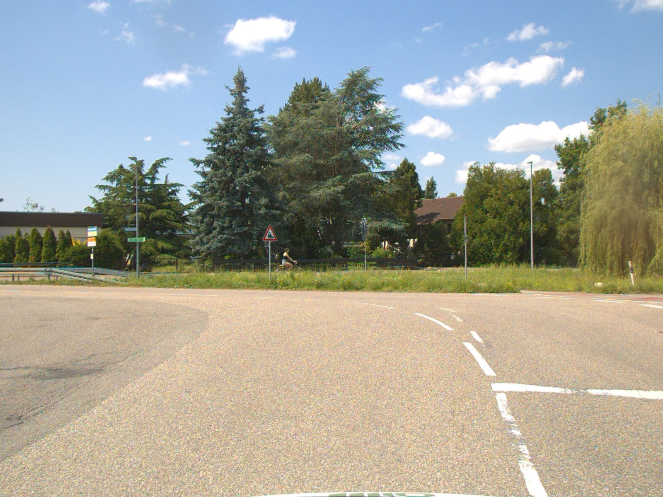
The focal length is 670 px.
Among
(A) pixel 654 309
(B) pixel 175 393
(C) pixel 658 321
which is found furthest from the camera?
(A) pixel 654 309

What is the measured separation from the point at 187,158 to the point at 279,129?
469 inches

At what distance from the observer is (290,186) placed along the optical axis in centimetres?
5474

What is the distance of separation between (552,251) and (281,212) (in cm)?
2476

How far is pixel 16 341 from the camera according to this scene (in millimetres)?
11202

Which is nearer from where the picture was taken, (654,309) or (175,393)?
(175,393)

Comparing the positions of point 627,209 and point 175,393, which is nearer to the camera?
point 175,393

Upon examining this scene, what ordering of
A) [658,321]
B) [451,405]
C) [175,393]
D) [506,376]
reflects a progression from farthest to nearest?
1. [658,321]
2. [506,376]
3. [175,393]
4. [451,405]

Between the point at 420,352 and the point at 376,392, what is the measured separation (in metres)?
2.71

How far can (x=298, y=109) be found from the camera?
65041mm

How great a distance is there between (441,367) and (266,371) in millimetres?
2171

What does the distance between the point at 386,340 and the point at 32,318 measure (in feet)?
27.4

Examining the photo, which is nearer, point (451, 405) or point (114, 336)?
point (451, 405)

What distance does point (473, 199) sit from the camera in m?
59.4

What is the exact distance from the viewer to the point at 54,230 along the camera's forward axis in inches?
2126

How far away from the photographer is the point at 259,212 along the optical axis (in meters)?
48.1

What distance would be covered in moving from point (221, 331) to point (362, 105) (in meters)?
49.3

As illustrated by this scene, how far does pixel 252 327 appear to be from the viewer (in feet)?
40.3

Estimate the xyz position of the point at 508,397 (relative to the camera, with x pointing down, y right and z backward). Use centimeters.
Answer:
(144, 178, -673)

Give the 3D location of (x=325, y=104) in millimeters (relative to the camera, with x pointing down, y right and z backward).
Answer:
(-11232, -513, -54897)

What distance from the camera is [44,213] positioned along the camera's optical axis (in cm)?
5350

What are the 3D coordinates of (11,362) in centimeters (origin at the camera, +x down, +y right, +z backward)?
(147, -433, -916)

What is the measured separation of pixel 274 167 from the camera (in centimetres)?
5247
